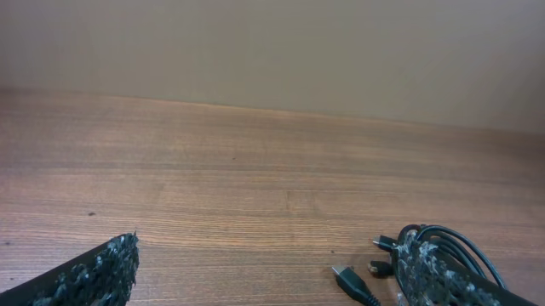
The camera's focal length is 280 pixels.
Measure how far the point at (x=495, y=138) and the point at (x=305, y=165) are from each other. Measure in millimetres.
523 millimeters.
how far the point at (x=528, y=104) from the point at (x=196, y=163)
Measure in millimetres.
792 millimeters.
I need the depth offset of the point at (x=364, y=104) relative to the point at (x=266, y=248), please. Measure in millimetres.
338 millimeters.
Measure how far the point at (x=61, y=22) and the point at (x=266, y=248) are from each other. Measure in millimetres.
548 millimeters.
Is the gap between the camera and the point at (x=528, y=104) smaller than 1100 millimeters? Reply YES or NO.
YES.
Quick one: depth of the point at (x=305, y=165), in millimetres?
443 millimeters.
